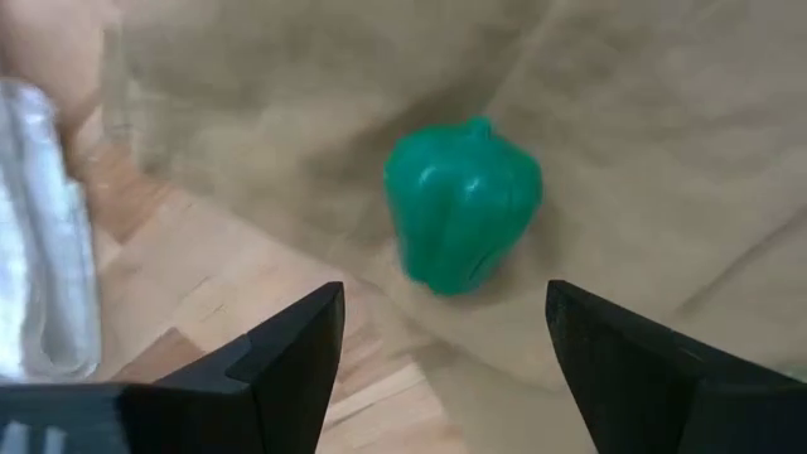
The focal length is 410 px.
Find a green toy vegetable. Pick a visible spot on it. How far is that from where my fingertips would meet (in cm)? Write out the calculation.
Where the fingertips would meet: at (451, 297), depth ~ 10.9 cm
Green toy vegetable: at (460, 177), depth ~ 11.2 cm
Forward = object depth - fingertip depth = 11.2 - 10.9 = 0.3 cm
Right of the fingertips ~ 0.3 cm
Down from the fingertips ~ -3.2 cm
Total distance = sqrt(forward**2 + right**2 + down**2) = sqrt(0.3**2 + 0.3**2 + (-3.2)**2) = 3.2 cm
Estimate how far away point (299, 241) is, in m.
0.17
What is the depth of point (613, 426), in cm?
7.7
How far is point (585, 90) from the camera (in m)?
0.13
